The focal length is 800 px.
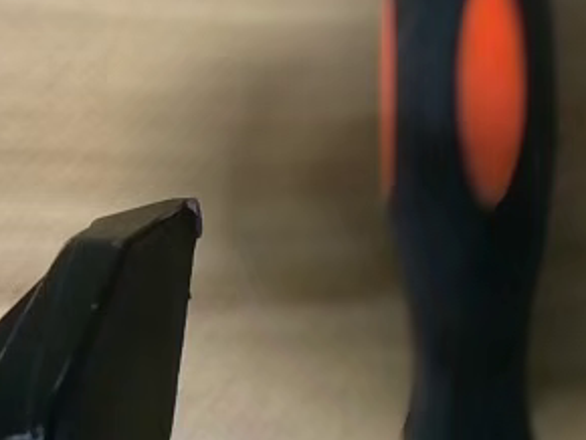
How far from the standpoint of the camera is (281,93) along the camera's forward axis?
0.412ft

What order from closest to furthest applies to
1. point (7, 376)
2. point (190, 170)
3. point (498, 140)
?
point (7, 376) → point (498, 140) → point (190, 170)

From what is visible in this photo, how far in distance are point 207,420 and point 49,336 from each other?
0.055 m

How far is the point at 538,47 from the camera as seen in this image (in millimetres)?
104

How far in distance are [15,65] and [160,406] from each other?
0.220 feet

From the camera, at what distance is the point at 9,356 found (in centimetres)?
7.0

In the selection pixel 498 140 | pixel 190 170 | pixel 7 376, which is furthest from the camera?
pixel 190 170

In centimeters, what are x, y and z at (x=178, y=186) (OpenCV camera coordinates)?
(-1.7, -0.5, 12.6)

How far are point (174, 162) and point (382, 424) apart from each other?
0.051 metres

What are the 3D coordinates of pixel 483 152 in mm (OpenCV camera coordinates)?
(25, -9, 102)

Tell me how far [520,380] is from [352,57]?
0.055 m

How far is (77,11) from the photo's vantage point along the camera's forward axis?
130 millimetres

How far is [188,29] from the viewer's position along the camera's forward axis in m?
0.128

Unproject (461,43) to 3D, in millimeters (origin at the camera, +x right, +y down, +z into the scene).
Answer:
(22, -23, 102)

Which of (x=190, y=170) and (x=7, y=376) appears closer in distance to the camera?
(x=7, y=376)

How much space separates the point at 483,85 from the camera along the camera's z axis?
10.2cm

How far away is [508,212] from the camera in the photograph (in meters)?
0.104

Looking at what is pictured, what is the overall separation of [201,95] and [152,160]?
0.013 m

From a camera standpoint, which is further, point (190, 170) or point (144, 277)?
point (190, 170)

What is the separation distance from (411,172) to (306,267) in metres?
0.025

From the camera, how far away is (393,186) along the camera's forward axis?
10.9 centimetres

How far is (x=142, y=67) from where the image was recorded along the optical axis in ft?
0.421

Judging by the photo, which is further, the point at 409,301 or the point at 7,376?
the point at 409,301
